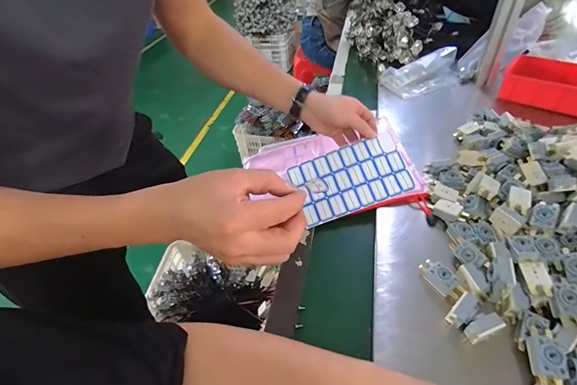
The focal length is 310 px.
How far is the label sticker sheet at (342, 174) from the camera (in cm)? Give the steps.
Endpoints: (303, 209), (410, 169)
Actual size ~ 20.1 cm
Size in the image = sqrt((410 - 303)**2 + (209 - 169)**2) = 114 px
Depth = focal length * actual size / size in the image = 310 * 20.1 / 114 = 54.7 cm
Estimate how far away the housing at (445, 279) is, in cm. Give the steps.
Endpoints: (420, 264), (458, 298)
Actual size ~ 6.8 cm
Size in the image = sqrt((458 - 420)**2 + (298 - 264)**2) = 51 px
Depth = focal length * actual size / size in the image = 310 * 6.8 / 51 = 41.3 cm
